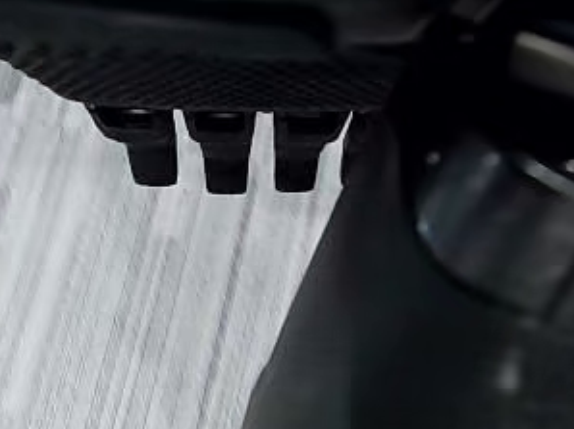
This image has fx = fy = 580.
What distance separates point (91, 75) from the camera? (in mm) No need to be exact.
Depth: 79 mm.
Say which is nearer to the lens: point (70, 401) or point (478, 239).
Should be point (478, 239).
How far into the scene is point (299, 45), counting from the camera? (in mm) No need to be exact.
Point (299, 45) sits about 64 mm away.
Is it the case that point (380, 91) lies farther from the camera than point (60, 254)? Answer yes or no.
no
